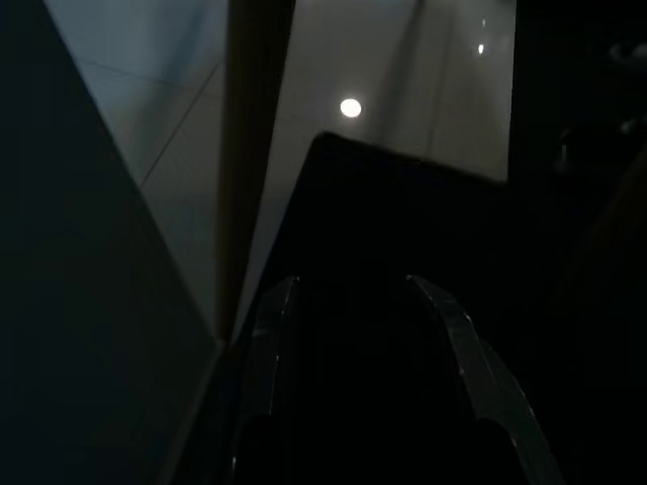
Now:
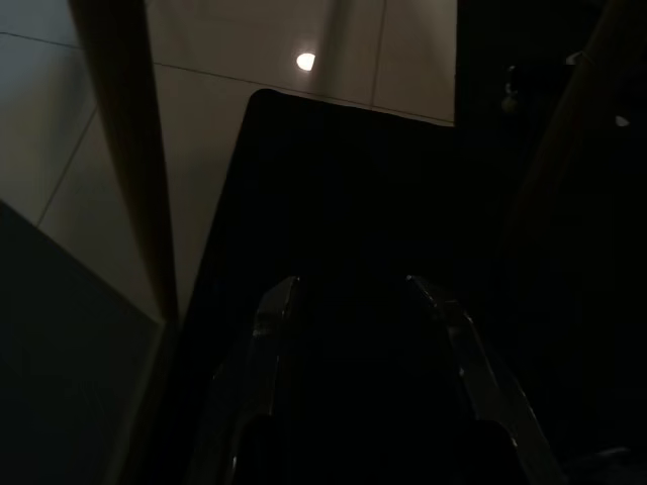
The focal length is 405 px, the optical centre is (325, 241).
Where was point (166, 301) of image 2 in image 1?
[226, 324]
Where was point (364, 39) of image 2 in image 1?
[422, 94]
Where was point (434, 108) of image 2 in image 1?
[487, 163]
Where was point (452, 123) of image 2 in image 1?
[505, 179]
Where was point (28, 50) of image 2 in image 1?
[118, 81]
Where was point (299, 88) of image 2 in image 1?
[358, 134]
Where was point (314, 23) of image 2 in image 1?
[377, 76]
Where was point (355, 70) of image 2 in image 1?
[412, 121]
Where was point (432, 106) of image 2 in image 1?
[485, 161]
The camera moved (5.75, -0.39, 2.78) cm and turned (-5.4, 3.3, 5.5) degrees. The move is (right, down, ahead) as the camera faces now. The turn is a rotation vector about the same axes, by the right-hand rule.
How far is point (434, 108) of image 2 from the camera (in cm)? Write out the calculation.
In image 1: (487, 163)
Lens distortion: small
With the camera's turn undone = (487, 163) rotated by (5.4, -3.3, -5.5) degrees = (454, 110)
Disparity in x = 454 - 434 = 20 px
Pixels from centre = 454 - 325 = 129 px
Depth = (focal length · move right - pixels from centre · move ahead) / disparity = (405 · 5.75 - 129 · 2.78) / 20 = (2328.75 - 358.62) / 20 = 1970.13 / 20 = 98.5 cm
